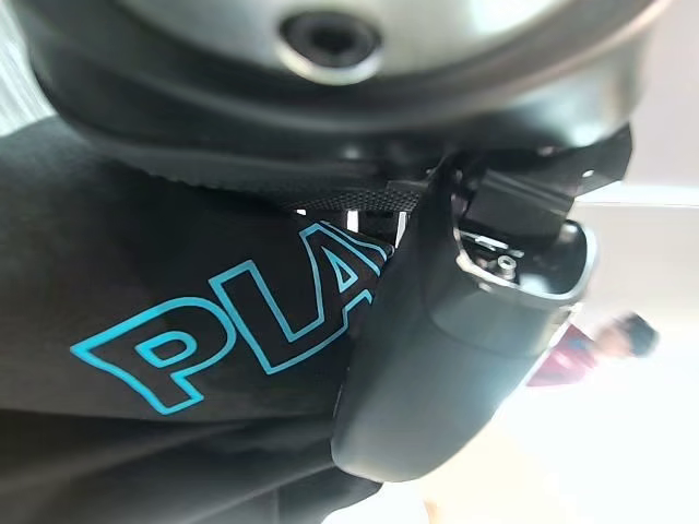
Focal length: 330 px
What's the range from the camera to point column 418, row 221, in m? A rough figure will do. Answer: 0.06 m
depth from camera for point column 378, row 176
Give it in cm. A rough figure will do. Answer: 6 cm
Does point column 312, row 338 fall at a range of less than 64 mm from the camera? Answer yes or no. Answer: No
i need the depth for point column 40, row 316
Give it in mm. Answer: 67 mm
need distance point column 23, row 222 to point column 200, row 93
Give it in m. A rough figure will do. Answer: 0.05 m
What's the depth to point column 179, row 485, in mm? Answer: 88 mm
